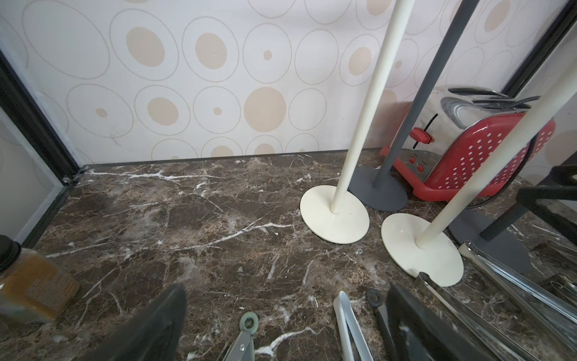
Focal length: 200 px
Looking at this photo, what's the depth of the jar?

About 0.227m

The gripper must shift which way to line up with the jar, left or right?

Left

